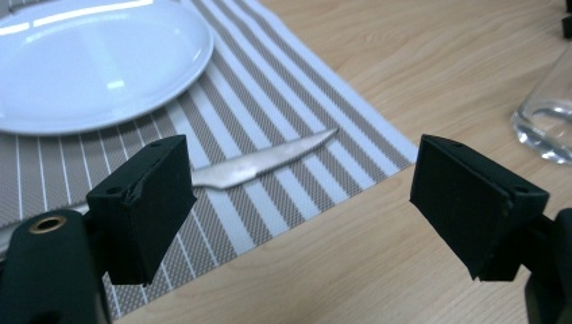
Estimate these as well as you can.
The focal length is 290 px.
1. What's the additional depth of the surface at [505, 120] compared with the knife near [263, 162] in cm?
~4.6 cm.
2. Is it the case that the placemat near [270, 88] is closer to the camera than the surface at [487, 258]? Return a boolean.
False
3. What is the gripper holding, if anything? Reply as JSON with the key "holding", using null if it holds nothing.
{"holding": null}
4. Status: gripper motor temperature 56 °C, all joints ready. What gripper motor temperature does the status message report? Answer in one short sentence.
The gripper motor temperature is 56 °C.
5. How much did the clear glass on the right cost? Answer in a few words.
Can't tell from the photo.
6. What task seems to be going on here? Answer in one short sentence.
The robot seems to be setting or clearing a place at a table.
